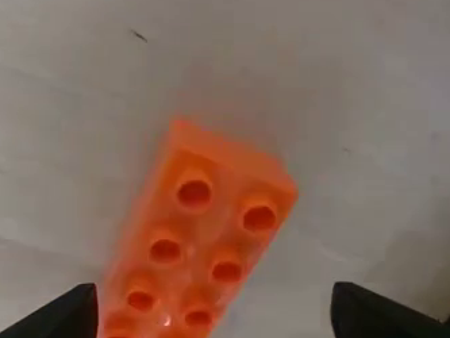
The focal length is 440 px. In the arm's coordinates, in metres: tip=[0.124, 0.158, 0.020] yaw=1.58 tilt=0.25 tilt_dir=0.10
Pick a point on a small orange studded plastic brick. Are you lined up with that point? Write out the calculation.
Small orange studded plastic brick: pixel (215, 203)
Spot straight below the gripper: (210, 279)
Error right in the picture ≈ 0.000 m
Error up in the picture ≈ 0.022 m
Picture right, in the arm's axes = (cos(yaw), sin(yaw)) = (cos(1.58), sin(1.58)) = (-0.009, 1.000)
Picture up, in the arm's axes = (-sin(yaw), cos(yaw)) = (-1.000, -0.009)
Move = error right × picture right + error up × picture up = 0.000 × (-0.009, 1.000) + 0.022 × (-1.000, -0.009) = (-0.022, 0.000) m
Goal = tip + move = (0.124, 0.158) + (-0.022, 0.000) = (0.102, 0.158) m
Length of the move = √((-0.022)² + 0.000²) = 0.022 m
Lined up (within 0.02 m)? 0.022 ≥ 0.02, so no
